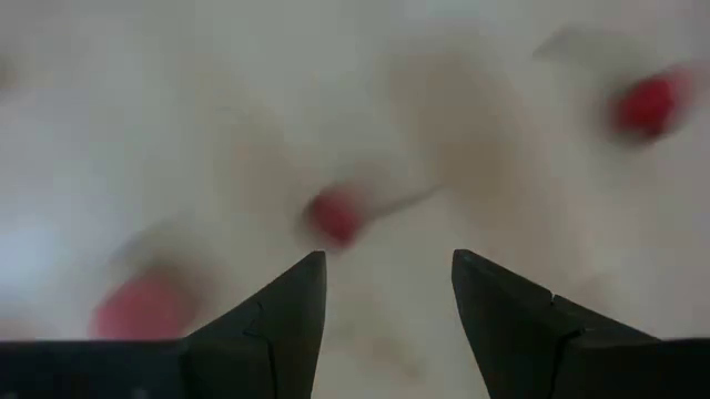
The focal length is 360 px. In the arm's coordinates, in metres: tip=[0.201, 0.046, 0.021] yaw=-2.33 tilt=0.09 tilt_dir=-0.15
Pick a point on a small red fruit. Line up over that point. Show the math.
Small red fruit: pixel (334, 216)
Where the gripper would land: (387, 220)
Gap right in the picture ≈ -0.021 m
Gap up in the picture ≈ 0.005 m
Picture right, in the arm's axes = (cos(yaw), sin(yaw)) = (cos(-2.33), sin(-2.33)) = (-0.688, -0.725)
Picture up, in the arm's axes = (-sin(yaw), cos(yaw)) = (0.725, -0.688)
Move = gap right * picture right + gap up * picture up = -0.021 * (-0.688, -0.725) + 0.005 * (0.725, -0.688) = (0.018, 0.012) m
Target = tip + move = (0.201, 0.046) + (0.018, 0.012) = (0.219, 0.058) m
Distance to move = sqrt(0.018^2 + 0.012^2) = 0.022 m
Lined up before moving (within 0.02 m)? 0.022 >= 0.02, so no
